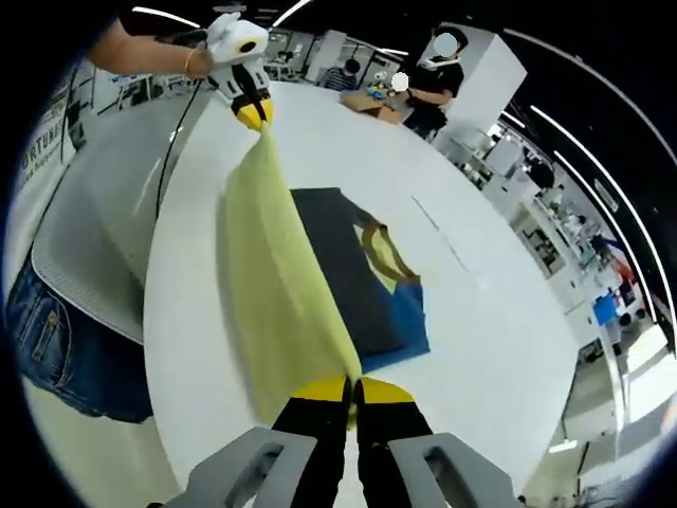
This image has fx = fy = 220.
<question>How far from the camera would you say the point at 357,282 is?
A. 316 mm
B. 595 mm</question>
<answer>A.</answer>
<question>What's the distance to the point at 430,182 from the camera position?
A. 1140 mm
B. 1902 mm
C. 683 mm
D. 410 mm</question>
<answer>C.</answer>
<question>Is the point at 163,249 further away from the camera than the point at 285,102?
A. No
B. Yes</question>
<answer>A.</answer>
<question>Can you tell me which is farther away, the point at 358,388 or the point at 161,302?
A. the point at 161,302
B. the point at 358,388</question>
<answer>A.</answer>
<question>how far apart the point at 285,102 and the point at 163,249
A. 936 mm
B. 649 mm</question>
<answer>A.</answer>
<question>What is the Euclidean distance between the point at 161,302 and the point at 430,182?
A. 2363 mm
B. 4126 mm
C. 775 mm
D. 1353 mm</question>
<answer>C.</answer>
